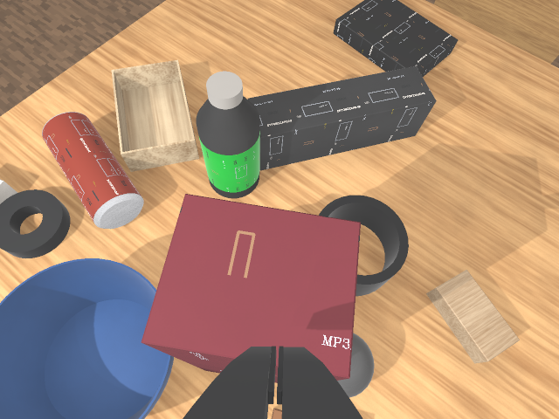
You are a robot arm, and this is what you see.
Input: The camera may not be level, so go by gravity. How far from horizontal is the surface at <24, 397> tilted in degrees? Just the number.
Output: 74
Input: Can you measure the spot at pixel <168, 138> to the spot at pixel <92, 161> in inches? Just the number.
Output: 4.0
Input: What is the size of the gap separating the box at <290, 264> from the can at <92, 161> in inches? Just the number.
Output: 5.0
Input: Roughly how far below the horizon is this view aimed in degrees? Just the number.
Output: 64
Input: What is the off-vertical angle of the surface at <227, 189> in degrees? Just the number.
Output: 0
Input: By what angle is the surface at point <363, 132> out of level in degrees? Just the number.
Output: 90
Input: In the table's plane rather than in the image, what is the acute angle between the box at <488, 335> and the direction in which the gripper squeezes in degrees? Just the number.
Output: 61
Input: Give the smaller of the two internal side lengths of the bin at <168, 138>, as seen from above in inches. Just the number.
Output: 3.0
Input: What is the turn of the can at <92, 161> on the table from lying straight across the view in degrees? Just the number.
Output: 53
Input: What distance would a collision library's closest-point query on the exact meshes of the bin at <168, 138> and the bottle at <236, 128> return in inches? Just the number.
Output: 0.7
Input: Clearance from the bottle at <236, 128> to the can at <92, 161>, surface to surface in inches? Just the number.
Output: 2.9
